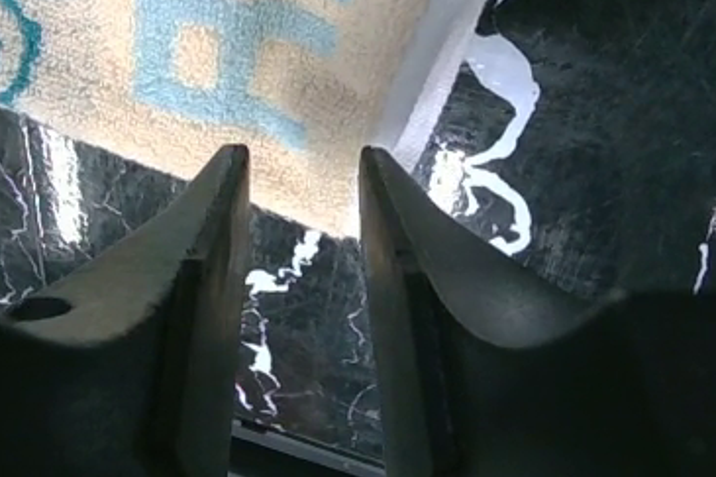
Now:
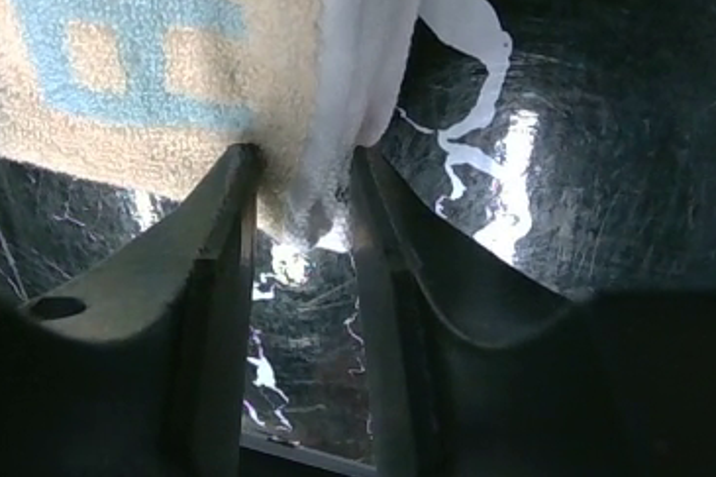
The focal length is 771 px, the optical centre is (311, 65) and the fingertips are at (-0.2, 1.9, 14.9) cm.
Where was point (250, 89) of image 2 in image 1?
[316, 101]
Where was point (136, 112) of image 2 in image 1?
[216, 110]
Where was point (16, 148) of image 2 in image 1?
[95, 135]
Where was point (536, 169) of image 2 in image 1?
[541, 195]
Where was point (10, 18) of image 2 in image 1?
[128, 16]
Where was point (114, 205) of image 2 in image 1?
[153, 197]
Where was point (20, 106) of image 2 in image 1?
[108, 98]
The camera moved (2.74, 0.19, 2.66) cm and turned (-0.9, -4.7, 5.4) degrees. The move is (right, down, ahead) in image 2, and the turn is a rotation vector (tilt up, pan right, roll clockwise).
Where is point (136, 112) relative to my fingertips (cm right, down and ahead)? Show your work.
Match in image 1: (216, 110)
Lens distortion: small
Without the rotation = (216, 110) rotated by (0.9, 4.7, -5.4) degrees = (284, 103)
Parallax in x = 284 - 136 = 148 px
Pixels from centre = 284 - 311 = -27 px
Depth = (focal length · move right - pixels from centre · move ahead) / parallax = (771 · 2.74 - (-27) · 2.66) / 148 = (2112.54 - (-71.82)) / 148 = 2184.36 / 148 = 14.8 cm
Right of the camera = (x - centre x) · depth / focal length = (136 - 311) · 14.8 / 771 = -3.4 cm
Down from the camera = (y - centre y) · depth / focal length = (112 - 65) · 14.8 / 771 = 0.9 cm
Offset = (right, down, depth) - fingertips = (-3.4, 0.9, 14.8) - (-0.2, 1.9, 14.9) = (-3.2, -1.0, -0.1) cm
Would closing now pinch that exact spot? maybe
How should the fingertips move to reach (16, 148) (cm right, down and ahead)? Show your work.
Match in image 1: (95, 135)
Lens distortion: small
Without the rotation = (95, 135) rotated by (0.9, 4.7, -5.4) degrees = (169, 138)
Parallax in x = 169 - 16 = 153 px
Pixels from centre = 169 - 311 = -142 px
Depth = (focal length · move right - pixels from centre · move ahead) / parallax = (771 · 2.74 - (-142) · 2.66) / 153 = (2112.54 - (-377.72)) / 153 = 2490.26 / 153 = 16.3 cm
Right of the camera = (x - centre x) · depth / focal length = (16 - 311) · 16.3 / 771 = -6.2 cm
Down from the camera = (y - centre y) · depth / focal length = (148 - 65) · 16.3 / 771 = 1.8 cm
Offset = (right, down, depth) - fingertips = (-6.2, 1.8, 16.3) - (-0.2, 1.9, 14.9) = (-6.0, -0.1, 1.4) cm
Would closing now pinch that exact spot? no
